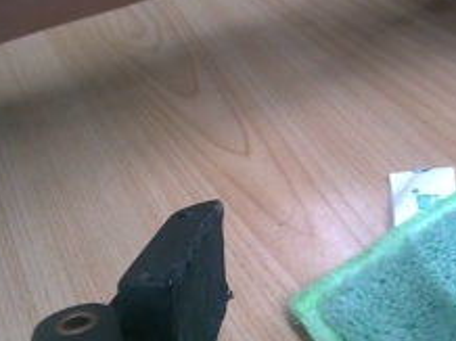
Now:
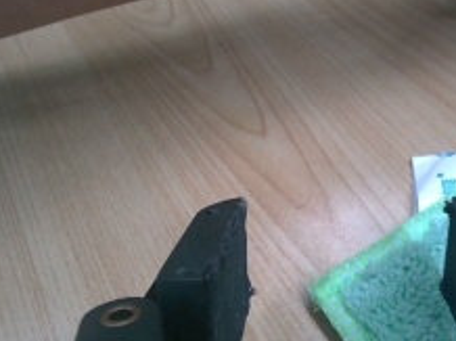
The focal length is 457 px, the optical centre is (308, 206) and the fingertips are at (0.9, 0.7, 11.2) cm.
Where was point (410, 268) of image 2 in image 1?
[385, 281]
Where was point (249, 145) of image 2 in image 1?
[234, 165]
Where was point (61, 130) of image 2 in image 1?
[53, 154]
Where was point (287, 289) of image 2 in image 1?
[270, 304]
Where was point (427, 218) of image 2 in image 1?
[402, 233]
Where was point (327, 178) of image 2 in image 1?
[308, 196]
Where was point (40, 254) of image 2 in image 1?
[34, 274]
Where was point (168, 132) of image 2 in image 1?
[156, 155]
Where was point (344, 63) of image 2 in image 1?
[323, 83]
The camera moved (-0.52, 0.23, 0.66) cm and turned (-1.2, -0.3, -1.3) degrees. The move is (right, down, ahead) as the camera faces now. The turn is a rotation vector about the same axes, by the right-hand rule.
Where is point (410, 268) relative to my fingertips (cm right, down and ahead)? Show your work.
Match in image 1: (385, 281)
Lens distortion: small
Without the rotation = (385, 281) rotated by (1.2, 0.3, 1.3) degrees = (386, 273)
Shift in x = 386 - 410 = -24 px
Pixels from centre = 386 - 308 = 78 px
Depth = (focal length · move right - pixels from centre · move ahead) / shift = (457 · (-0.52) - 78 · 0.66) / (-24) = (-237.64 - 51.48) / (-24) = -289.12 / (-24) = 12.0 cm
Right of the camera = (x - centre x) · depth / focal length = (410 - 308) · 12.0 / 457 = 2.7 cm
Down from the camera = (y - centre y) · depth / focal length = (268 - 206) · 12.0 / 457 = 1.6 cm
Offset = (right, down, depth) - fingertips = (2.7, 1.6, 12.0) - (0.9, 0.7, 11.2) = (1.8, 0.9, 0.8) cm
Would closing now pinch that exact spot? maybe
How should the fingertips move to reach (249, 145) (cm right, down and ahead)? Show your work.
Match in image 1: (234, 165)
Lens distortion: small
Without the rotation = (234, 165) rotated by (1.2, 0.3, 1.3) degrees = (237, 154)
Shift in x = 237 - 249 = -12 px
Pixels from centre = 237 - 308 = -71 px
Depth = (focal length · move right - pixels from centre · move ahead) / shift = (457 · (-0.52) - (-71) · 0.66) / (-12) = (-237.64 - (-46.86)) / (-12) = -190.78 / (-12) = 15.9 cm
Right of the camera = (x - centre x) · depth / focal length = (249 - 308) · 15.9 / 457 = -2.1 cm
Down from the camera = (y - centre y) · depth / focal length = (145 - 206) · 15.9 / 457 = -2.1 cm
Offset = (right, down, depth) - fingertips = (-2.1, -2.1, 15.9) - (0.9, 0.7, 11.2) = (-3.0, -2.8, 4.7) cm
Would closing now pinch that exact spot? no
